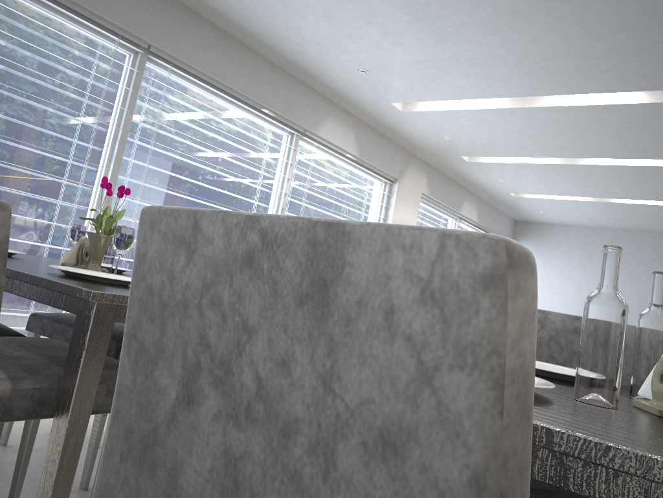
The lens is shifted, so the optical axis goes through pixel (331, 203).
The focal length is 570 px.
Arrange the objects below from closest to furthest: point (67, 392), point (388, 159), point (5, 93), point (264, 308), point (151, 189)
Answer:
point (264, 308), point (67, 392), point (5, 93), point (151, 189), point (388, 159)

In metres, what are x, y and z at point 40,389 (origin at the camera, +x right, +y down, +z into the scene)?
(-0.54, 0.34, 1.06)

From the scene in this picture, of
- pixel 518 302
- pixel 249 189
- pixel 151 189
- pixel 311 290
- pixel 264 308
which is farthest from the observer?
pixel 249 189

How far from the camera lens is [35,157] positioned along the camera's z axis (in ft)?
11.4

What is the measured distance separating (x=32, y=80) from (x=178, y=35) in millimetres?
1055

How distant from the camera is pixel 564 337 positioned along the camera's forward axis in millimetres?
1360

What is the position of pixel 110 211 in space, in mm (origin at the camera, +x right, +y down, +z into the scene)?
(-658, 23, 1703)

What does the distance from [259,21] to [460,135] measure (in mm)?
2639

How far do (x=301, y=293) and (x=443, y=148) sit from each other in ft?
20.6

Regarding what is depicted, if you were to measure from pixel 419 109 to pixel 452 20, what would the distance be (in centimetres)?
183

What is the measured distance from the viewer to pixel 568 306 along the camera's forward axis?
9374 millimetres

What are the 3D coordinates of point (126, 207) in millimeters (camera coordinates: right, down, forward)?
(-1435, 23, 4009)

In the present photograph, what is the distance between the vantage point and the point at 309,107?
209 inches

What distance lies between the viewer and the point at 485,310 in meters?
0.30

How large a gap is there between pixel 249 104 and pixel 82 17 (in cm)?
154

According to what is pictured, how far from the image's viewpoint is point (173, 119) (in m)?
4.28

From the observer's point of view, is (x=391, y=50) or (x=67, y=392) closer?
(x=67, y=392)

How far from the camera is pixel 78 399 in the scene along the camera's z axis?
3.37ft

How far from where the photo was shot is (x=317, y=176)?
575 cm

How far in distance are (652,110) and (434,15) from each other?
80.4 inches

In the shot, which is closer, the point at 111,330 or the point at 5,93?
the point at 111,330

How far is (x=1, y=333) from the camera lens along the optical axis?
149 centimetres

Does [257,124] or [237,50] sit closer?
[237,50]
